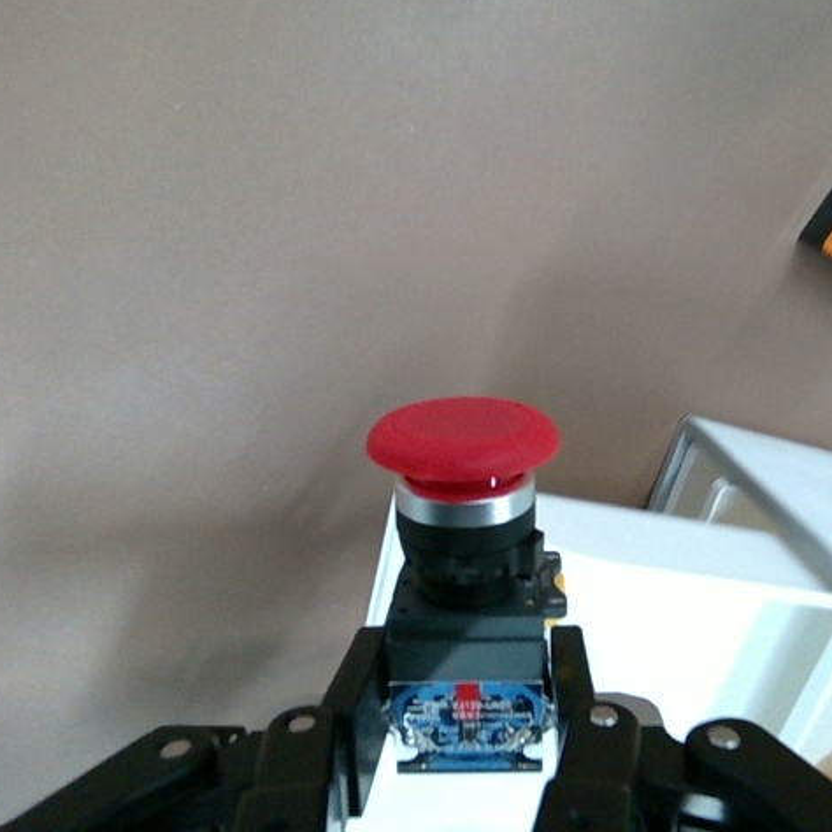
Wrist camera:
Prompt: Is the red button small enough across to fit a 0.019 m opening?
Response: no

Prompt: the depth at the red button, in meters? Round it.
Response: The range from the camera to the red button is 0.14 m.

